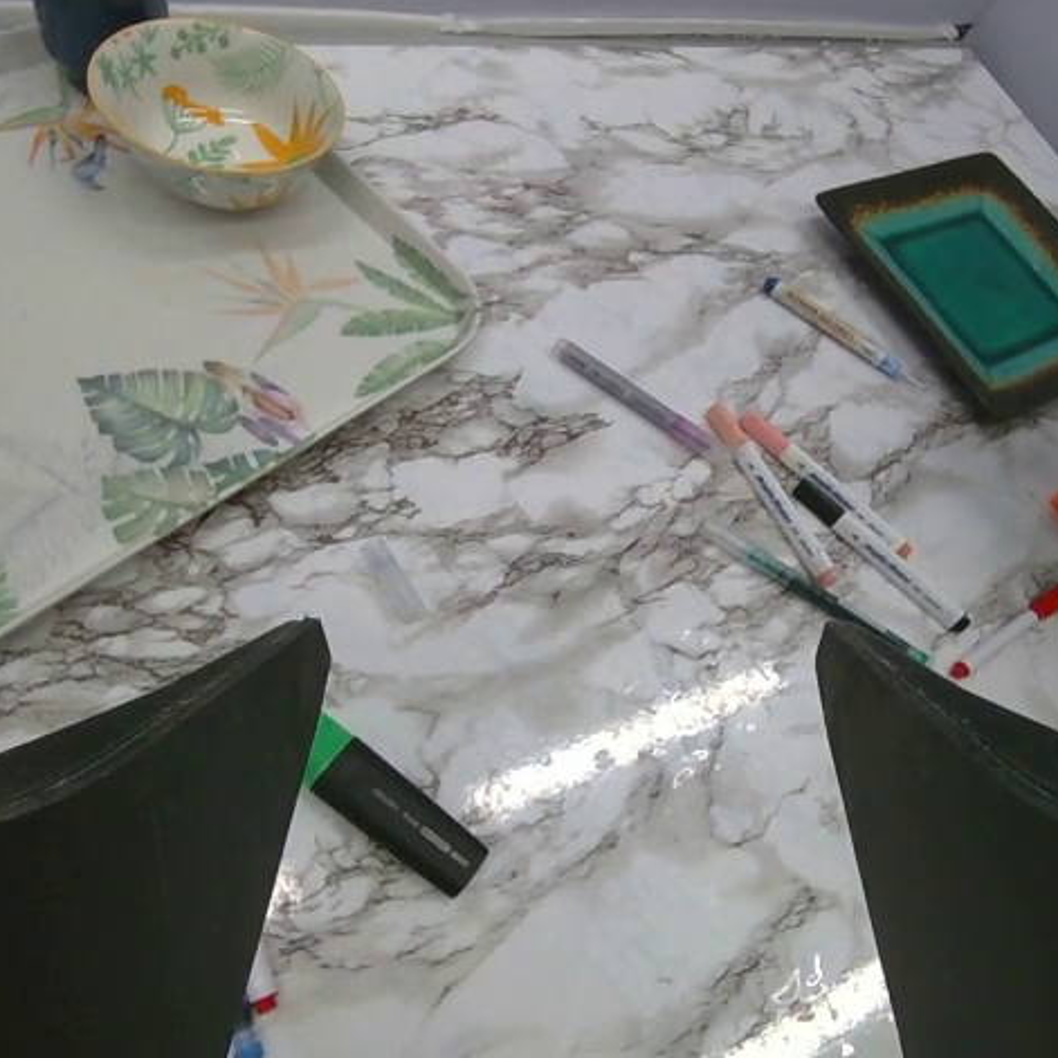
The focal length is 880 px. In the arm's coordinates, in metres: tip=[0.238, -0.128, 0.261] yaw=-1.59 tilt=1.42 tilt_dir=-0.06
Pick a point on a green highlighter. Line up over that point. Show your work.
Green highlighter: at (349, 776)
Going straight down, the gripper lands at: (422, 880)
Offset right in the picture ≈ -0.034 m
Offset up in the picture ≈ 0.035 m
Picture right, in the arm's axes = (cos(yaw), sin(yaw)) = (cos(-1.59), sin(-1.59)) = (-0.019, -1.000)
Picture up, in the arm's axes = (-sin(yaw), cos(yaw)) = (1.000, -0.019)
Move = offset right × picture right + offset up × picture up = -0.034 × (-0.019, -1.000) + 0.035 × (1.000, -0.019) = (0.036, 0.033) m
New position = tip + move = (0.238, -0.128) + (0.036, 0.033) = (0.274, -0.095) m
Length of the move = √(0.036² + 0.033²) = 0.049 m
Lined up before the move (within 0.02 m)? 0.049 ≥ 0.02, so no
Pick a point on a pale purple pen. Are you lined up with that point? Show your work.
Pale purple pen: at (683, 430)
Going straight down, the gripper lands at: (422, 880)
Offset right in the picture ≈ 0.119 m
Offset up in the picture ≈ 0.245 m
Picture right, in the arm's axes = (cos(yaw), sin(yaw)) = (cos(-1.59), sin(-1.59)) = (-0.019, -1.000)
Picture up, in the arm's axes = (-sin(yaw), cos(yaw)) = (1.000, -0.019)
Move = offset right × picture right + offset up × picture up = 0.119 × (-0.019, -1.000) + 0.245 × (1.000, -0.019) = (0.243, -0.124) m
New position = tip + move = (0.238, -0.128) + (0.243, -0.124) = (0.481, -0.252) m
Length of the move = √(0.243² + (-0.124)²) = 0.273 m
Lined up (within 0.02 m)? 0.273 ≥ 0.02, so no
